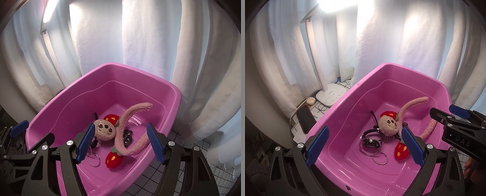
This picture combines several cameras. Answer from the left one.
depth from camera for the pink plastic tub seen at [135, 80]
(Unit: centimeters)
About 26.1 cm.
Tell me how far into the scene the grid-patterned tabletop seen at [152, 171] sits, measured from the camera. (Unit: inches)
About 8.8 in.
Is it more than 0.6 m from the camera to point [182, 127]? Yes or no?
No.
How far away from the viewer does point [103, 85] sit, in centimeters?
About 31.4 cm.
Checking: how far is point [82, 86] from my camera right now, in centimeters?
About 25.3 cm.
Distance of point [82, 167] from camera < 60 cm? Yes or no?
Yes.
